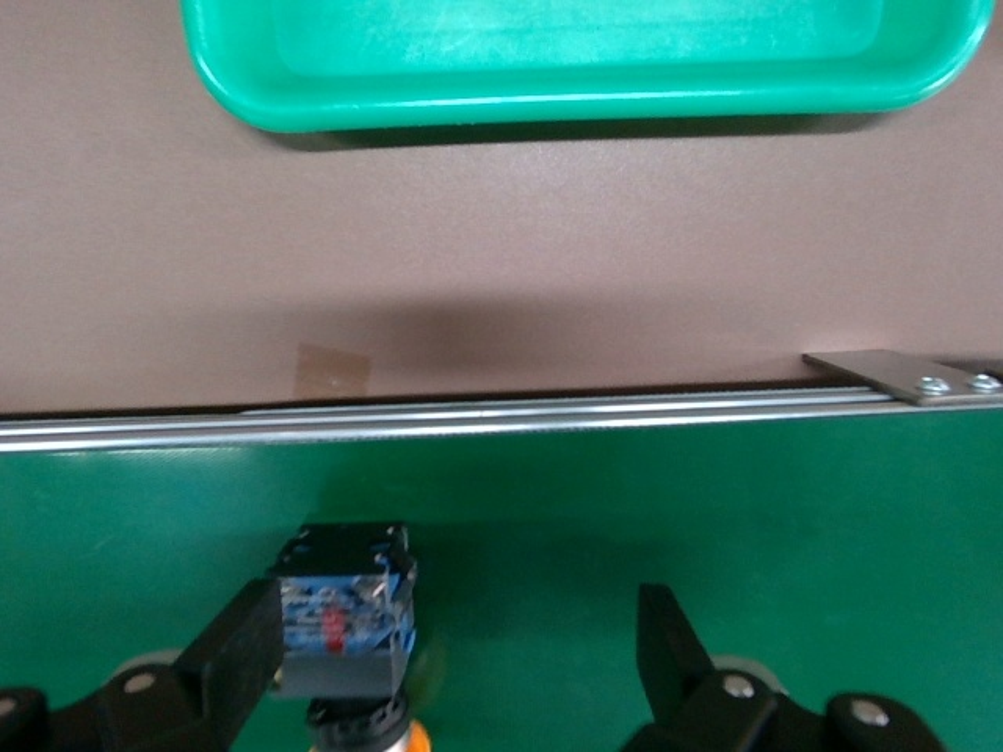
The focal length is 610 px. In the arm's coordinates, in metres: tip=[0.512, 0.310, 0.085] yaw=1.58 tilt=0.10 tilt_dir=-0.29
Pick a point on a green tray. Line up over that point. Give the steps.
Green tray: at (287, 63)
Going straight down, the gripper lands at: (478, 510)
Error right in the image ~ -0.066 m
Error up in the image ~ 0.159 m
Image right, in the arm's axes = (cos(yaw), sin(yaw)) = (cos(1.58), sin(1.58)) = (-0.009, 1.000)
Image up, in the arm's axes = (-sin(yaw), cos(yaw)) = (-1.000, -0.009)
Move = error right * image right + error up * image up = -0.066 * (-0.009, 1.000) + 0.159 * (-1.000, -0.009) = (-0.158, -0.067) m
New position = tip + move = (0.512, 0.310) + (-0.158, -0.067) = (0.354, 0.243) m
Length of the move = sqrt((-0.158)**2 + (-0.067)**2) = 0.172 m
Lined up before the move (within 0.02 m)? 0.172 >= 0.02, so no
